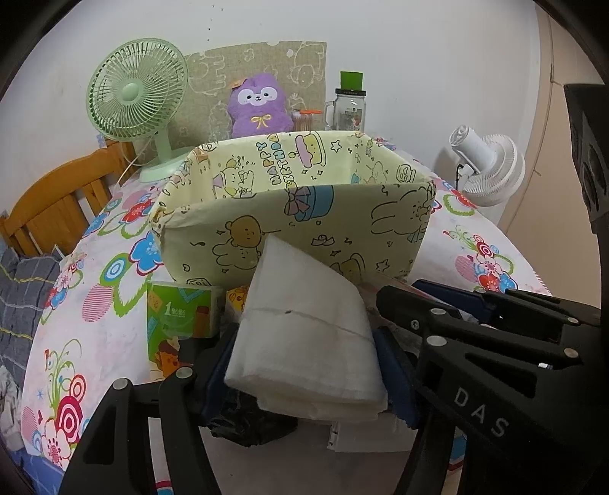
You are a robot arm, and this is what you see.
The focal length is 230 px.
**Question:** Order the point at <262, 197> and the point at <455, 314> by distance to the camera: which is closest?
**Answer:** point at <455, 314>

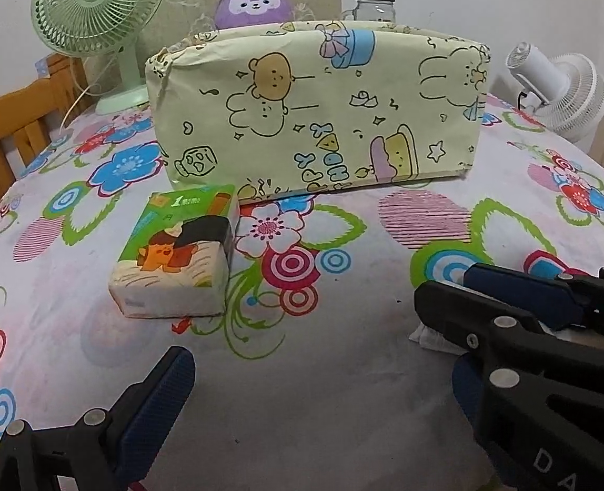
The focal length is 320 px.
**Question:** Order the point at <306, 94> and the point at <536, 181> by distance to the camera: which is closest?
**Answer:** point at <306, 94>

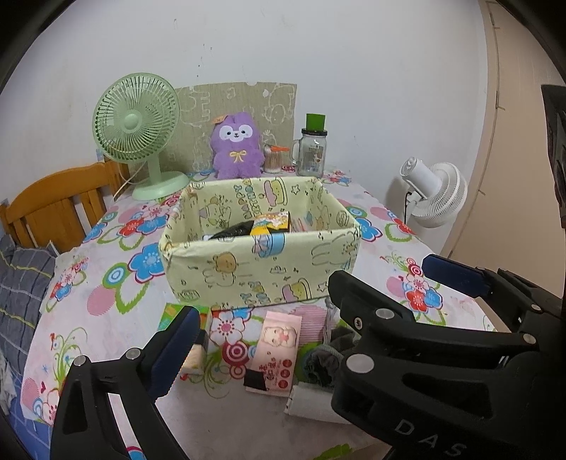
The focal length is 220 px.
**Question:** Order the point at <322, 204> and the point at <190, 377> by distance to the camera: which is closest?
**Answer:** point at <190, 377>

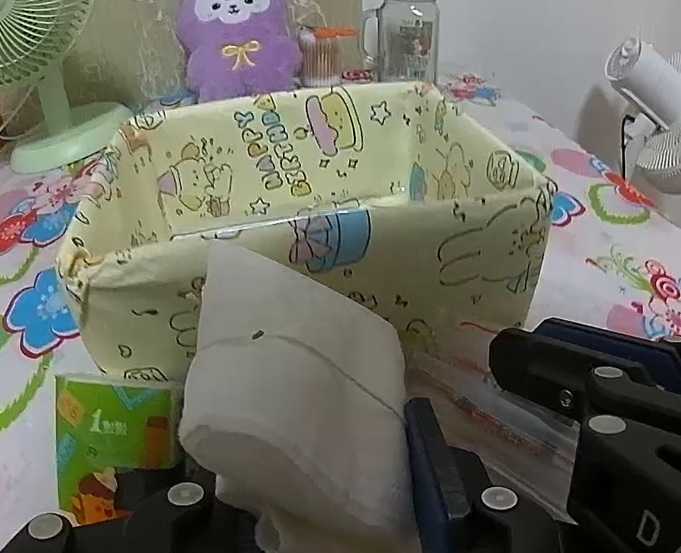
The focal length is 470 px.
**Question:** Order the point at <651, 59> and the point at <174, 447> by distance to the camera: which is closest?
**Answer:** point at <174, 447>

